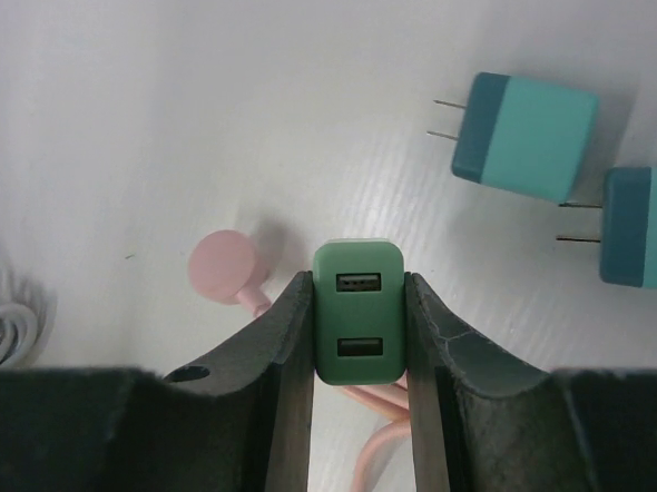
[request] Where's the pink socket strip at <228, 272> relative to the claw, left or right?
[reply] left
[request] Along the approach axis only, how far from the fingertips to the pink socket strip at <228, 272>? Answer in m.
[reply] ~0.051 m
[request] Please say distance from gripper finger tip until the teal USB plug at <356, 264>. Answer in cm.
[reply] ~2.0 cm
